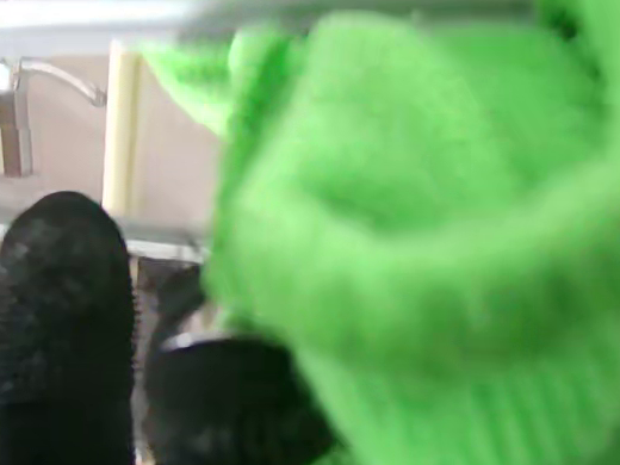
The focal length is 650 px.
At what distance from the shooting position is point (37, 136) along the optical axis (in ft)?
1.577

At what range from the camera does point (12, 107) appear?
47.1 centimetres

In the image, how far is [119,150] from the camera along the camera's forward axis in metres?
0.270

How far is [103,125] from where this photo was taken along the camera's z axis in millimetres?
495

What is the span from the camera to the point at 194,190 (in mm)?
536

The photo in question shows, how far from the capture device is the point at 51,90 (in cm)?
47.7
